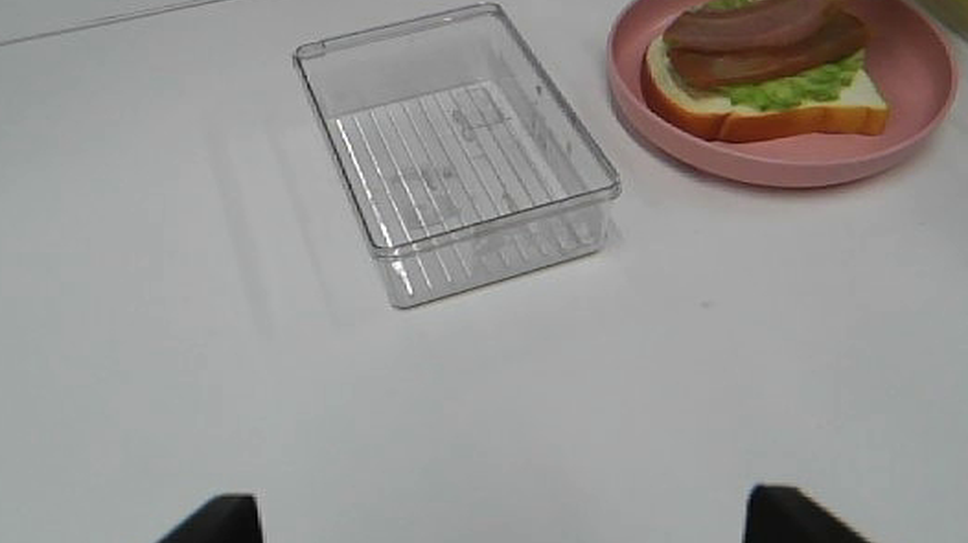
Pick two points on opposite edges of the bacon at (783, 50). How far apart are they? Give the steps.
Actual span: about 12.1 cm
Edges: (678, 73), (867, 32)
Span in the image = sqrt((867 - 678)^2 + (73 - 32)^2) = 193 px
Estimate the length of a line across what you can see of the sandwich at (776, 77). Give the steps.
Actual span: about 13.3 cm
Edges: (642, 85), (865, 72)
Span in the image = sqrt((865 - 642)^2 + (85 - 72)^2) = 223 px
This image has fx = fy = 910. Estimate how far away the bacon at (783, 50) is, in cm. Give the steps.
Depth = focal length * actual span / span in the image = 910 * 12.1 / 193 = 57.1 cm
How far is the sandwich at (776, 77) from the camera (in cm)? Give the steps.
Depth = focal length * actual span / span in the image = 910 * 13.3 / 223 = 54.3 cm
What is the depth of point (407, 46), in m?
0.569
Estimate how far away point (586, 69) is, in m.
0.611
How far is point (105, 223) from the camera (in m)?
0.522
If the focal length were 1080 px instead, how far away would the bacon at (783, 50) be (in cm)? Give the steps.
Depth = focal length * actual span / span in the image = 1080 * 12.1 / 193 = 67.7 cm
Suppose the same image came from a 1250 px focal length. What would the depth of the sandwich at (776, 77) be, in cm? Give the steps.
Depth = focal length * actual span / span in the image = 1250 * 13.3 / 223 = 74.6 cm
